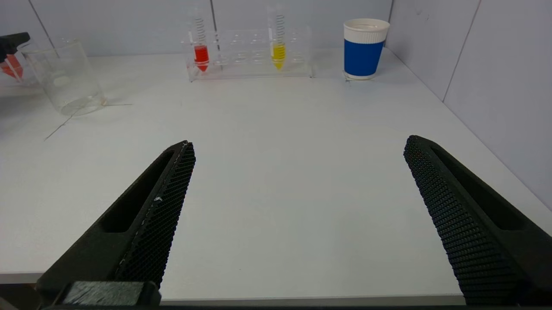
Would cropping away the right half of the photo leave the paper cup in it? no
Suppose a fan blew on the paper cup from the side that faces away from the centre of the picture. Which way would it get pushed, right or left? left
